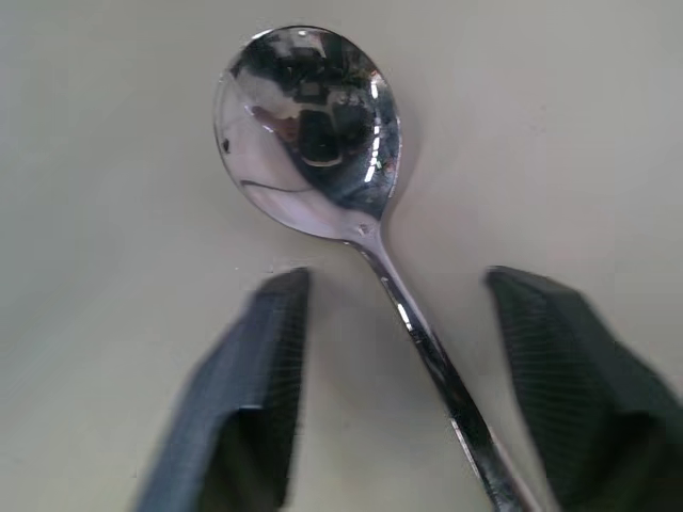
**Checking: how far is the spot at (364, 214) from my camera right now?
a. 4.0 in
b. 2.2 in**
a

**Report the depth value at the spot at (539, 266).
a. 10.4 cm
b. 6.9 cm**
a

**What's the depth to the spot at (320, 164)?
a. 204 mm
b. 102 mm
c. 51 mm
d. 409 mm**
b

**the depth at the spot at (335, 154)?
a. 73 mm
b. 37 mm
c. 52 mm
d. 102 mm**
d

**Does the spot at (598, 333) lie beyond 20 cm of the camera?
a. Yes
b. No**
b

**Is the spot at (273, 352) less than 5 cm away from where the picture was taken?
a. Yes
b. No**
b

